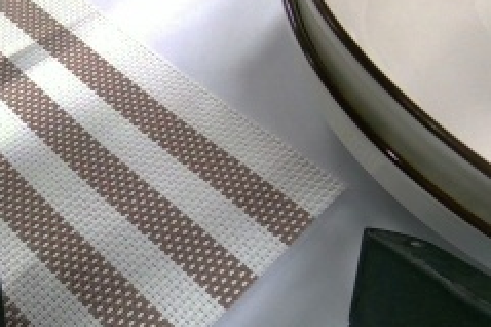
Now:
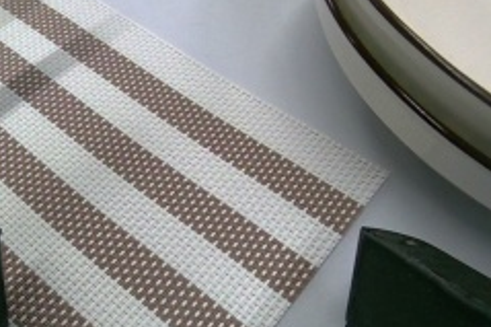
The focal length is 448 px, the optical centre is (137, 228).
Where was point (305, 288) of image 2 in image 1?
[242, 296]
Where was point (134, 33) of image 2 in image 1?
[111, 32]
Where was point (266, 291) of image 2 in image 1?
[202, 295]
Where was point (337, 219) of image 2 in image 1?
[286, 229]
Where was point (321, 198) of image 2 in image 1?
[273, 207]
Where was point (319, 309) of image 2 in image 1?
[254, 318]
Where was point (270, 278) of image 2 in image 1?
[208, 283]
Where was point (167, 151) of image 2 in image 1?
[125, 149]
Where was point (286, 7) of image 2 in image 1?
[268, 13]
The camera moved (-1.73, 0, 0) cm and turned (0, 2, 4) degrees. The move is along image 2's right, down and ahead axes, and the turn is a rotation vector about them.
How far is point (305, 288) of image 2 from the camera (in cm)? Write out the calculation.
In image 1: (242, 296)
Lens distortion: small
Corrected for the turn = (242, 296) rotated by (0, -2, -4) degrees = (230, 289)
Parallax in x = 230 - 305 = -75 px
Pixels from centre = 230 - 137 = 93 px
Depth = (focal length * move right - pixels from centre * move ahead) / parallax = (448 * (-1.73) - 93 * 0) / (-75) = (-775.04 - 0) / (-75) = -775.04 / (-75) = 10.3 cm
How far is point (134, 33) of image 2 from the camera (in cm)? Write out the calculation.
In image 1: (111, 32)
Lens distortion: small
Corrected for the turn = (111, 32) rotated by (0, -2, -4) degrees = (82, 34)
Parallax in x = 82 - 134 = -52 px
Pixels from centre = 82 - 137 = -55 px
Depth = (focal length * move right - pixels from centre * move ahead) / parallax = (448 * (-1.73) - (-55) * 0) / (-52) = (-775.04 - 0) / (-52) = -775.04 / (-52) = 14.9 cm
